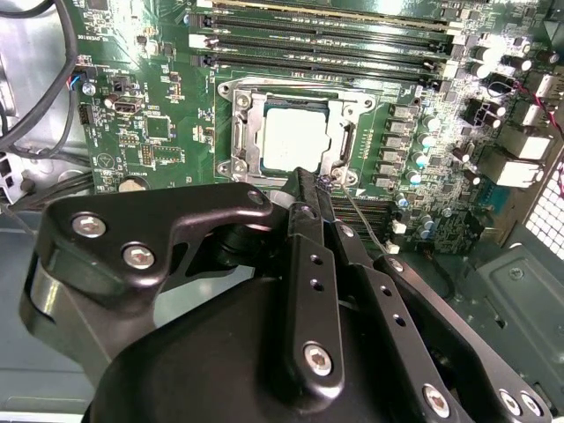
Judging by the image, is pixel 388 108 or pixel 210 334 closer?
pixel 210 334

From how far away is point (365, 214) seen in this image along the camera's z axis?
0.273m

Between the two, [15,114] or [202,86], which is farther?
[15,114]

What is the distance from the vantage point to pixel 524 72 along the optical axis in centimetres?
21.9

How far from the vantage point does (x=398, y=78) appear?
221 millimetres

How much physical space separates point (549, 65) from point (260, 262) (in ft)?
0.743

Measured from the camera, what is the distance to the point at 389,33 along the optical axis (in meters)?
0.206

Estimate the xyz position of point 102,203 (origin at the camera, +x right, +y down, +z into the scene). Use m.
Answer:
(-0.041, -0.001, 0.079)

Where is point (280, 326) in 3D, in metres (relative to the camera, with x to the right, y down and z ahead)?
(0.000, 0.024, 0.072)

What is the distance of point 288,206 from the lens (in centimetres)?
13.0

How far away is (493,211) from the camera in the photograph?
0.872 ft

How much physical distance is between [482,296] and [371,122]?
0.460 ft

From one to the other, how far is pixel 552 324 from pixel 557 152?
4.08 inches

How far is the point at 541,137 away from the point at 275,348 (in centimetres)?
23.1

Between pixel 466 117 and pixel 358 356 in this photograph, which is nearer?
pixel 358 356

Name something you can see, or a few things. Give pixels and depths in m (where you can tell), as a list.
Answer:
- thin wire lever (369, 230)
- cpu cover (344, 111): 0.225 m

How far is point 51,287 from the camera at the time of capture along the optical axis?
6.9 cm

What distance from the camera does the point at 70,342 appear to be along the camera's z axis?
69mm
